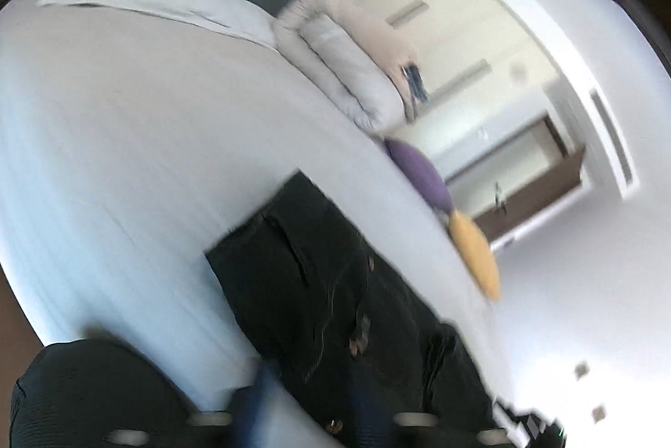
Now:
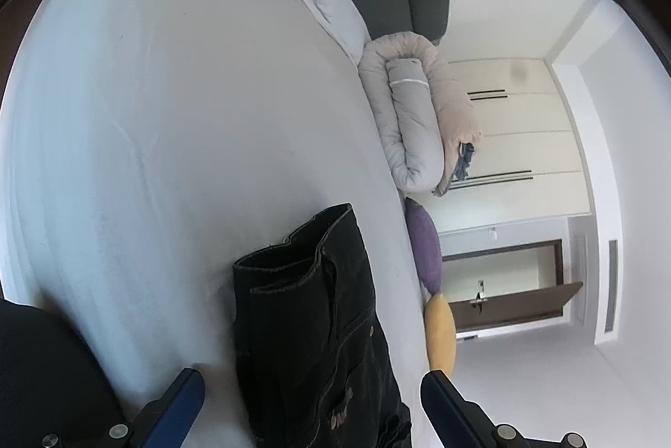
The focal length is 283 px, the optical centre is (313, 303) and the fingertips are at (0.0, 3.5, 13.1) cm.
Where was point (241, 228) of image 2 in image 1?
[200, 225]
